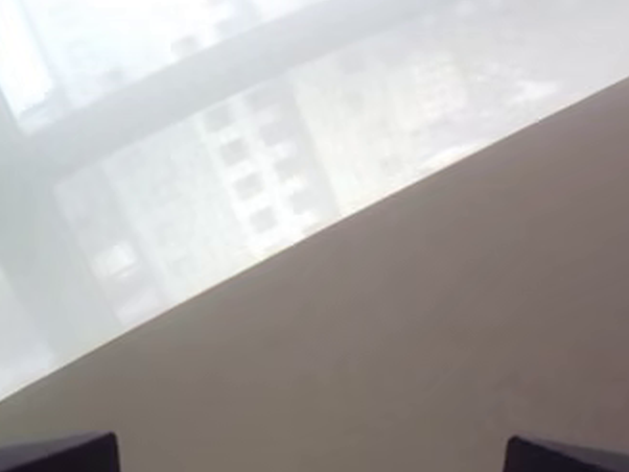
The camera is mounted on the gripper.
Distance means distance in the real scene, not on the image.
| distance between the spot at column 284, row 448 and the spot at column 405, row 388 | 0.066 m. |
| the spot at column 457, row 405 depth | 0.289 m. |
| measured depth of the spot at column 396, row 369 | 0.335 m. |
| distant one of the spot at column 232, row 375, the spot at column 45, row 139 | The spot at column 45, row 139. |
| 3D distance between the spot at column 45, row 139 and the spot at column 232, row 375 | 0.360 m. |
